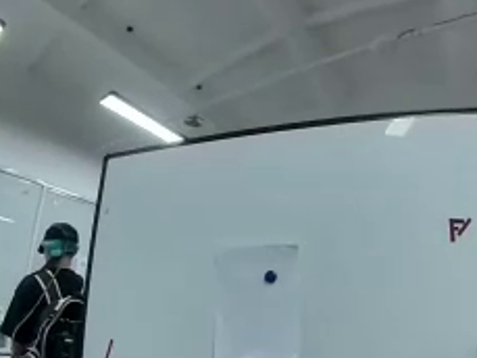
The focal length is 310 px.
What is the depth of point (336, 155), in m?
0.826
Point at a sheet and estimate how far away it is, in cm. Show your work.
Position in the image: (261, 304)
Edge pixels: (215, 309), (300, 309)
Apparent span = 300 − 215 = 85 px
Physical span ≈ 22.1 cm
Distance = focal length × physical span / apparent span = 310 × 22.1 / 85 = 80.6 cm
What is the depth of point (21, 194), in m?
3.136
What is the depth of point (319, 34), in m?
2.955
